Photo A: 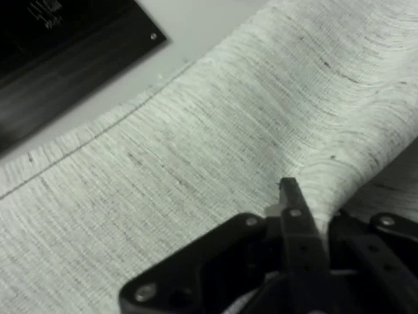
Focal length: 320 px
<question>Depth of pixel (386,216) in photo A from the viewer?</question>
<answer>11.7 centimeters</answer>
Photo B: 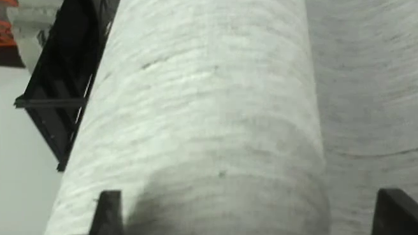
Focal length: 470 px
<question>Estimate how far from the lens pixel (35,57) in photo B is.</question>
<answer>173.3 centimeters</answer>
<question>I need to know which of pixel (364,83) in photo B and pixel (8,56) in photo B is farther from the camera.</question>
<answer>pixel (8,56) in photo B</answer>
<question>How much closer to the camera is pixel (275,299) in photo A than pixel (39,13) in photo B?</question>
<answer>166.2 centimeters</answer>
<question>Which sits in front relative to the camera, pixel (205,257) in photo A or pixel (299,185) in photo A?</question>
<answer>pixel (205,257) in photo A</answer>
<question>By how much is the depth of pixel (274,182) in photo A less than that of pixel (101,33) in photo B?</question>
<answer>156.1 centimeters</answer>
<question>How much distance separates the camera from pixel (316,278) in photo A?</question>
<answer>8.2 centimeters</answer>
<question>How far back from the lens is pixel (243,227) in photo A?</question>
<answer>11.5 centimeters</answer>
